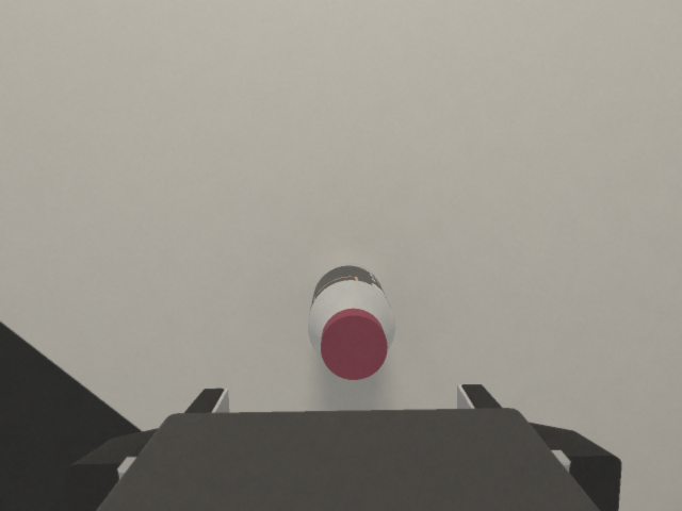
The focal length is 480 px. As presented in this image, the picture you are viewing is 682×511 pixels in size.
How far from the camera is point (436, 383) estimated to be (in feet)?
1.090

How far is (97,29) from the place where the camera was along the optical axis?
0.982 ft

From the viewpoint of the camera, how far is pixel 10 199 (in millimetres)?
313

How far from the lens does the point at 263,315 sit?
325 mm

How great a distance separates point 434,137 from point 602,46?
0.392ft

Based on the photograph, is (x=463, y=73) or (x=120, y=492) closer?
(x=120, y=492)

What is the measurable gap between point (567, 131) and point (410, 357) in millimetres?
180

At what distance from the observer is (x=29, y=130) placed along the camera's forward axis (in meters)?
0.307

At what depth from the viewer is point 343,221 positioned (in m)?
0.317

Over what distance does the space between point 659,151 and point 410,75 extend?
169 mm

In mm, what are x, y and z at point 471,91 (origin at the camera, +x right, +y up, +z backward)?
(83, 105, -307)

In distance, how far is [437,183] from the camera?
314 millimetres

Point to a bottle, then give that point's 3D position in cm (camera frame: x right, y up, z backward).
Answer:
(351, 322), at (0.4, -3.0, -21.3)

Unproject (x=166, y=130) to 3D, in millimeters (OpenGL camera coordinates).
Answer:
(-111, 80, -308)

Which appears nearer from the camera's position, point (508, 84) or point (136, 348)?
point (508, 84)

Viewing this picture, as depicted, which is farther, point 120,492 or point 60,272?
point 60,272

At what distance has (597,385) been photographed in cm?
33.4

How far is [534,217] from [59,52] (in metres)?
0.321
